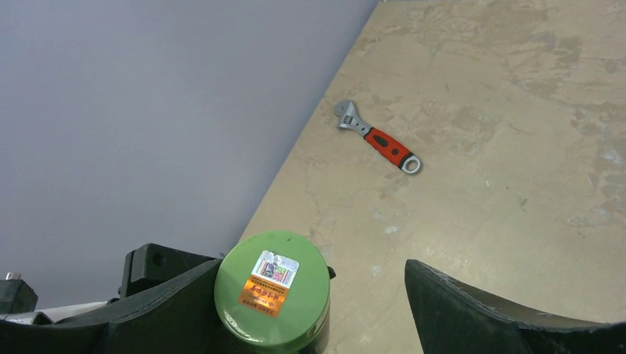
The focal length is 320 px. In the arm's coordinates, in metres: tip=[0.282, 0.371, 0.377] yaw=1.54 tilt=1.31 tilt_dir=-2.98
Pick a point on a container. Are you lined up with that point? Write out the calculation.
Container: pixel (272, 282)
Where the gripper would land if lowered straight down: (313, 260)
Gap right in the image ≈ -0.004 m
Gap up in the image ≈ -0.013 m
Image right, in the arm's axes = (cos(yaw), sin(yaw)) = (cos(1.54), sin(1.54)) = (0.031, 1.000)
Image up, in the arm's axes = (-sin(yaw), cos(yaw)) = (-1.000, 0.031)
Move = gap right × image right + gap up × image up = -0.004 × (0.031, 1.000) + (-0.013) × (-1.000, 0.031) = (0.013, -0.004) m
New position = tip + move = (0.282, 0.371) + (0.013, -0.004) = (0.295, 0.367) m
Distance to move = √(0.013² + (-0.004)²) = 0.014 m
Lined up (within 0.02 m)? 0.014 < 0.02, so yes
